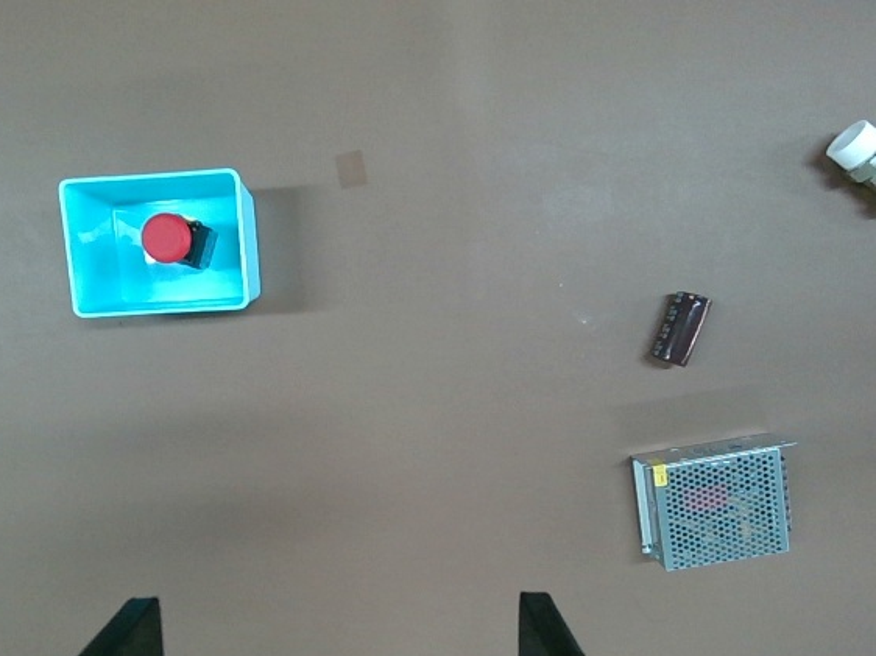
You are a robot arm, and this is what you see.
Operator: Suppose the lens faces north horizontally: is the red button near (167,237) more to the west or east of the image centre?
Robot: west
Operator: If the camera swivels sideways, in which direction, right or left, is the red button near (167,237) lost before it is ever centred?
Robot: right
